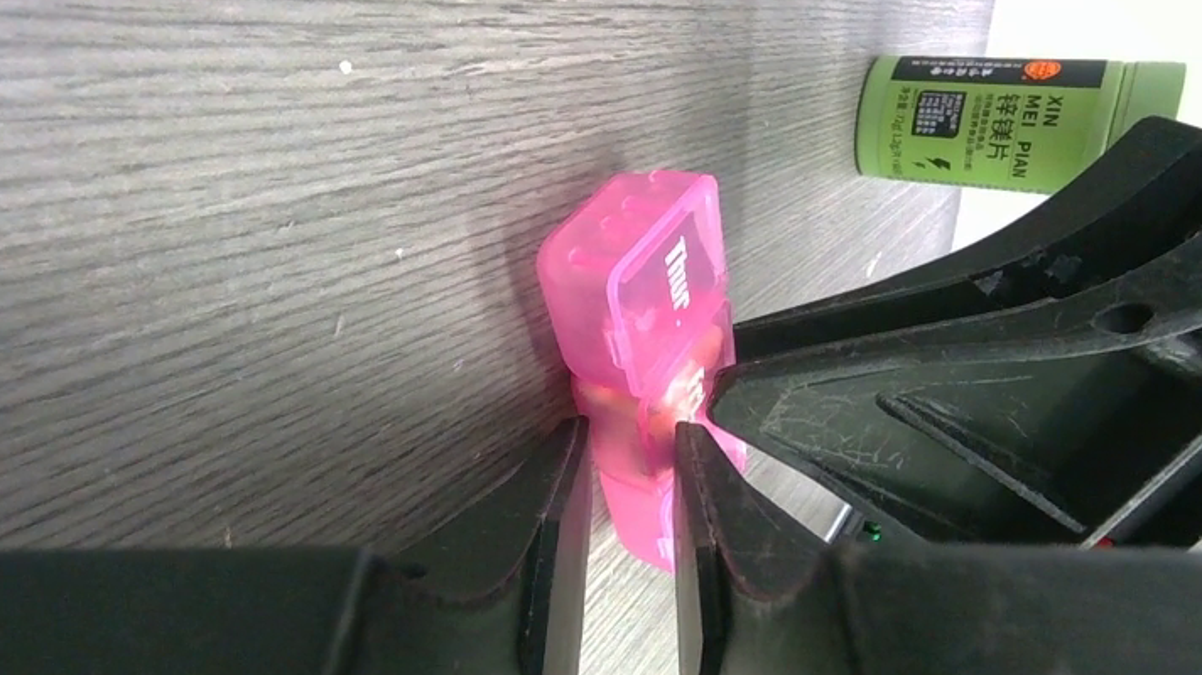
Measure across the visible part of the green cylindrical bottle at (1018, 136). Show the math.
Real size ≈ 4.6 cm
Edge pixels: (1016, 191), (1021, 60)
Size in the image = √((1021 − 1016)² + (191 − 60)²) = 131 px
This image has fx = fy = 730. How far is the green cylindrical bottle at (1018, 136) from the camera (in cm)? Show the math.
Distance = focal length × real size ÷ size in the image = 730 × 4.6 ÷ 131 = 25.6 cm
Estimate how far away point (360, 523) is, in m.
0.110
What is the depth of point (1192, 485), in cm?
14.3
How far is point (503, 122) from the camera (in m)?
0.118
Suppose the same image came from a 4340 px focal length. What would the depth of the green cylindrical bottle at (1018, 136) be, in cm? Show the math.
Distance = focal length × real size ÷ size in the image = 4340 × 4.6 ÷ 131 = 152.4 cm
